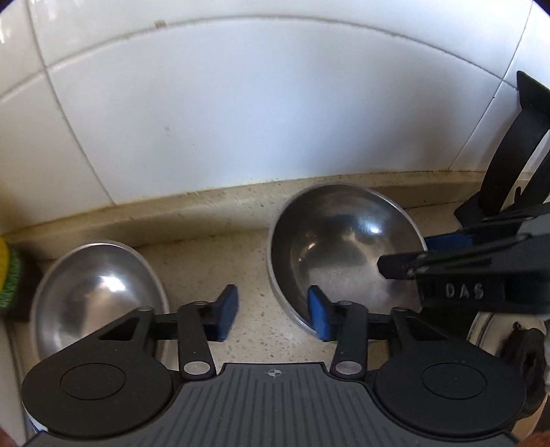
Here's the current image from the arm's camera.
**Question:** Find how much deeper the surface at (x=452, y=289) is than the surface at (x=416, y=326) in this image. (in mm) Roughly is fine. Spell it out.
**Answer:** twenty millimetres

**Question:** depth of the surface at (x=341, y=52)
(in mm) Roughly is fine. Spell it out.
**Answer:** one hundred ten millimetres

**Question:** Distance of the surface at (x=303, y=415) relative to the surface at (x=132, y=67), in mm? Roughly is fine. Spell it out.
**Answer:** one hundred fifty millimetres

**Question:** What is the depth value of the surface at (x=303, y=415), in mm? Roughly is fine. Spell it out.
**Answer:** forty-three millimetres

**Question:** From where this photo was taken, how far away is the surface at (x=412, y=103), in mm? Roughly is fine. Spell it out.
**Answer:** one hundred forty-six millimetres

